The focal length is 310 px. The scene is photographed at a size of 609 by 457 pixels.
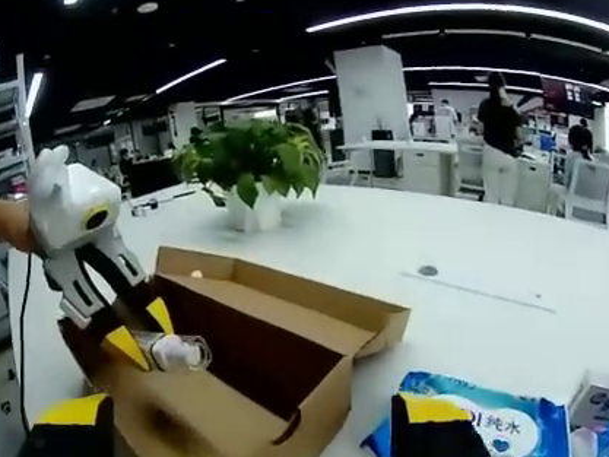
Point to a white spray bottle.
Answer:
(180, 351)

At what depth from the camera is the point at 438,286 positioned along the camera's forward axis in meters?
0.458

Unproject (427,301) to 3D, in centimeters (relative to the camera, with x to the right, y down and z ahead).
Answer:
(18.5, 10.2, 42.4)

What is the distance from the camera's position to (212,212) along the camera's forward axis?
3.377 ft

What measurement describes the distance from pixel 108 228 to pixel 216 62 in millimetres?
5564

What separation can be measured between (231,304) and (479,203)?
0.903m

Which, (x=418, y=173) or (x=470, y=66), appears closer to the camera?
(x=418, y=173)

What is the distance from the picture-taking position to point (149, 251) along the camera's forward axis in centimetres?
71.9

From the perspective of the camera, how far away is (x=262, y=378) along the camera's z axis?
0.274m

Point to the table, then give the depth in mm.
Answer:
[484,285], 447 mm

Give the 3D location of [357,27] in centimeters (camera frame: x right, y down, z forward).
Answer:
(99.3, -329.2, 421.9)

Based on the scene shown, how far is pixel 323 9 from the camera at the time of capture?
343.9 centimetres

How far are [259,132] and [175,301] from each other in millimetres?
456

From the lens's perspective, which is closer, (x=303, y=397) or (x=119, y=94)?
(x=303, y=397)

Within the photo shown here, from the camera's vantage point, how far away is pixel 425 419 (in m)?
0.080

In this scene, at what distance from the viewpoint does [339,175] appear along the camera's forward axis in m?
3.168

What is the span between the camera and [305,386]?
23.8cm

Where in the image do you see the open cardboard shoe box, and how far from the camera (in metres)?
(265, 409), 0.259 metres

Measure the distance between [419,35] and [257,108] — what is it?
343.4 cm

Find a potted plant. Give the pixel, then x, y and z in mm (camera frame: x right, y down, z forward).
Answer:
(253,161), at (-113, -155, 689)
